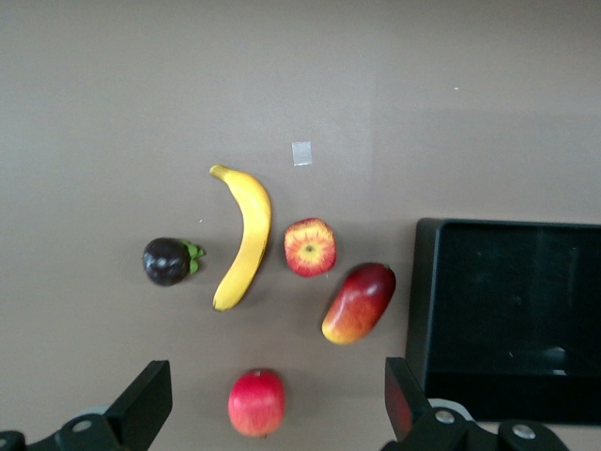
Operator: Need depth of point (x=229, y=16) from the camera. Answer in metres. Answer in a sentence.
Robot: Along the camera's viewing axis, point (x=229, y=16) is 0.450 m out.
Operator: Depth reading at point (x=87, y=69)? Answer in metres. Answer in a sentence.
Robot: Along the camera's viewing axis, point (x=87, y=69) is 0.457 m out.
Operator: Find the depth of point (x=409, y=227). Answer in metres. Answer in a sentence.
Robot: The distance from the camera to point (x=409, y=227) comes out to 0.491 m.
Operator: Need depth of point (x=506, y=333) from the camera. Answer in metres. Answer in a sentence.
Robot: The camera depth at point (x=506, y=333) is 0.510 m.
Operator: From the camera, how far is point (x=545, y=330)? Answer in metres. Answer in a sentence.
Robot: Point (x=545, y=330) sits 0.510 m from the camera.
